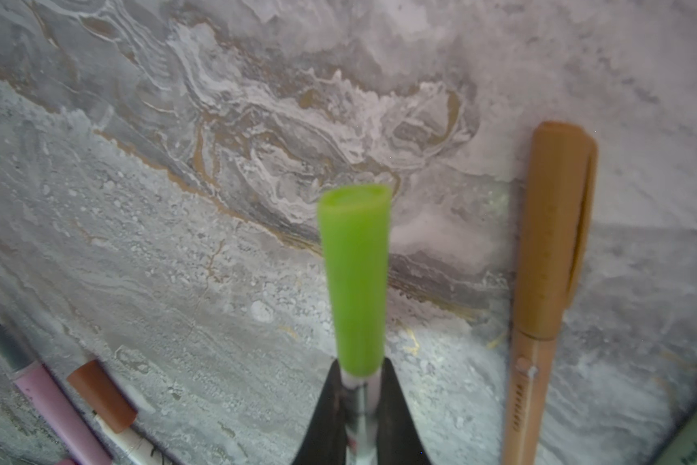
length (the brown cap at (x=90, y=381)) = 4.2 cm
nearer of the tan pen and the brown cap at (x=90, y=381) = The tan pen
